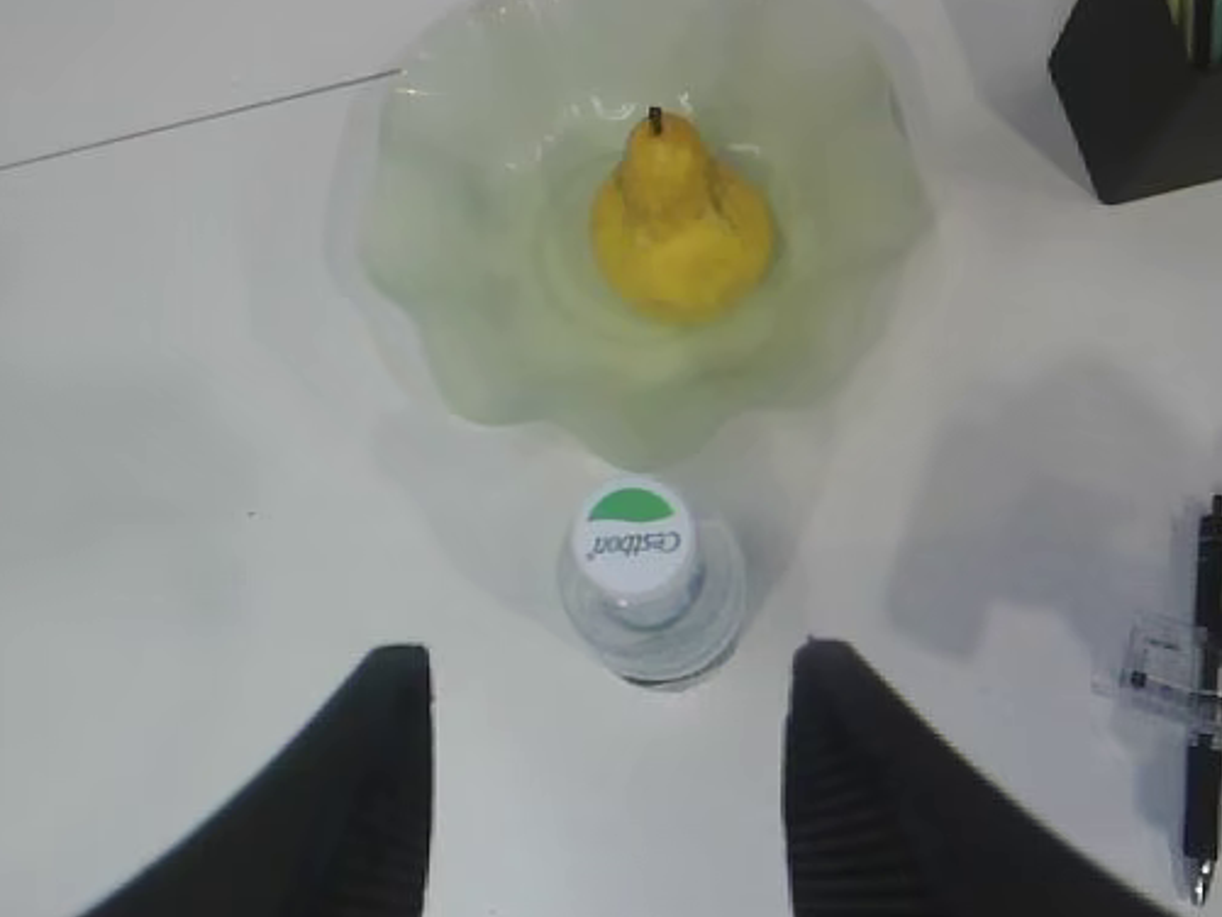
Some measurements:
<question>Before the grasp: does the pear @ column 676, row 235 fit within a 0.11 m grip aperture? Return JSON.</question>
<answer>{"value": true}</answer>
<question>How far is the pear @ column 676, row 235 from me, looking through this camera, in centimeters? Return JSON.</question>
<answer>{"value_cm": 44.8}</answer>
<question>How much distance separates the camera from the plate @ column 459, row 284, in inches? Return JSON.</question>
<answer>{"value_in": 19.3}</answer>
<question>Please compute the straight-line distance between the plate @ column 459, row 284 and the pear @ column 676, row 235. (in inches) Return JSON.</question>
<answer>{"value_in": 3.8}</answer>
